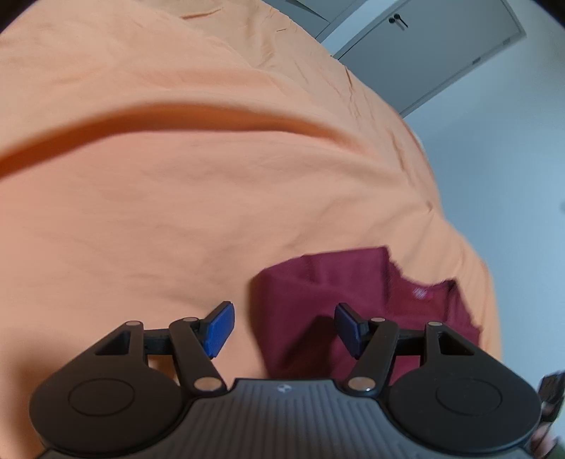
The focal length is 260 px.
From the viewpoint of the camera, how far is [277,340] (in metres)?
0.166

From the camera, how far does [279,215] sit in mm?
220

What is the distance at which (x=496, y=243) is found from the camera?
4.520 ft

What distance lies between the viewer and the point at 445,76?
1.730 metres

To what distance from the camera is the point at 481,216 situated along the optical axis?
1553mm

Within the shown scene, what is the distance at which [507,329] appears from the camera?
1088 millimetres

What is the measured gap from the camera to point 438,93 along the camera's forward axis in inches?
74.53

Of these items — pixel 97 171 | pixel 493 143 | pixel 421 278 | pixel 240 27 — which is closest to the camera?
pixel 97 171

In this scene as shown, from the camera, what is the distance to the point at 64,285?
4.04 inches

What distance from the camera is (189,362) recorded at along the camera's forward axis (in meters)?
0.073

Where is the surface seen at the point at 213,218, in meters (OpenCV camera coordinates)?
(-0.052, -0.023, 0.180)

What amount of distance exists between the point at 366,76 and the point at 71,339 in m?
2.591

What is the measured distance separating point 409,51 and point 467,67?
59.8 cm

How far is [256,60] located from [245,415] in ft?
2.042

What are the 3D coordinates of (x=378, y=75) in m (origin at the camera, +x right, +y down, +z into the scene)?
(0.804, -1.577, 1.917)

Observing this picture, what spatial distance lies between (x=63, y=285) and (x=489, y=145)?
8.019 feet

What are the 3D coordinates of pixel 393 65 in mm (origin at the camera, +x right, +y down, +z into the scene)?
(928, -1641, 1790)

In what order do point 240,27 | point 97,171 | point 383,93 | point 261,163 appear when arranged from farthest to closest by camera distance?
point 383,93
point 240,27
point 261,163
point 97,171

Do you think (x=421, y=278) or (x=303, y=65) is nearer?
(x=421, y=278)

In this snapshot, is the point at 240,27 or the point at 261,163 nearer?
the point at 261,163

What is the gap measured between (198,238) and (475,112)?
103.87 inches

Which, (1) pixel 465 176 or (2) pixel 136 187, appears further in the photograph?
(1) pixel 465 176

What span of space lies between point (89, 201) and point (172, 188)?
2.33 inches
